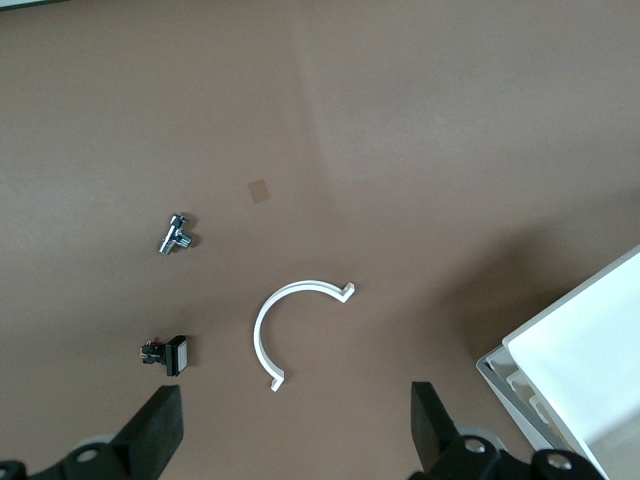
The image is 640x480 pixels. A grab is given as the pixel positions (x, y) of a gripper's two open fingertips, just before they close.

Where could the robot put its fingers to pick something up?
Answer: [[326, 276], [326, 300]]

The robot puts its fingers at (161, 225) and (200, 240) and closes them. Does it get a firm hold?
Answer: Yes

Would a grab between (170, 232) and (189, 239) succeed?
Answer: No

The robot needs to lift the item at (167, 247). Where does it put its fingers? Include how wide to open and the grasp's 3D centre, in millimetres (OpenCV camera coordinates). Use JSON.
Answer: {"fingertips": [[160, 229], [198, 243]], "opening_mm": 56, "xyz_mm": [-202, -12, 545]}

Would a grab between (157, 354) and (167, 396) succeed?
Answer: No

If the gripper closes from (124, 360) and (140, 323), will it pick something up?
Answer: No

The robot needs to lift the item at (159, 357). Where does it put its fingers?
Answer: [[171, 325], [175, 382]]

